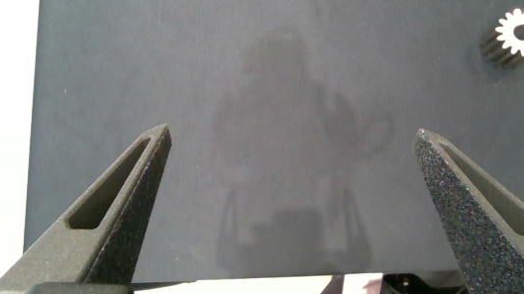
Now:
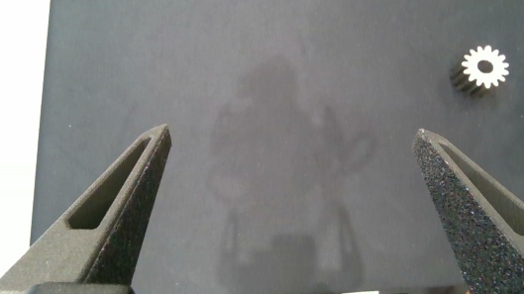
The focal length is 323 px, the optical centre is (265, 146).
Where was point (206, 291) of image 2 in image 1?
[207, 267]
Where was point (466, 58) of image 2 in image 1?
[501, 23]
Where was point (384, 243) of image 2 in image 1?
[398, 222]
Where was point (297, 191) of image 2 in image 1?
[306, 165]
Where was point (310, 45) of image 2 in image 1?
[325, 6]
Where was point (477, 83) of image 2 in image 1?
[512, 51]
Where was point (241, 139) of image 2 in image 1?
[247, 108]
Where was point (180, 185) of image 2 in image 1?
[182, 156]
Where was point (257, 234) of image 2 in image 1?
[262, 209]
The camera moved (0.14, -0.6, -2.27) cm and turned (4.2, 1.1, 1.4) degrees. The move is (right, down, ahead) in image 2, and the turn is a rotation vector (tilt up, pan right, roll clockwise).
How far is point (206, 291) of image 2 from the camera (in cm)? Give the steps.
Match in image 1: (207, 267)
Lens distortion: small
Corrected for the turn = (207, 267) rotated by (-4.2, -1.1, -1.4) degrees = (202, 297)
Disparity in y = 297 - 291 = 6 px, too small to triangulate
Depth by eye ≈ 29.9 cm
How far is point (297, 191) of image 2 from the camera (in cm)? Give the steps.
Match in image 1: (306, 165)
Lens distortion: small
Corrected for the turn = (306, 165) rotated by (-4.2, -1.1, -1.4) degrees = (301, 188)
Disparity in x = 301 - 297 = 4 px, too small to triangulate
Depth by eye ≈ 31.3 cm
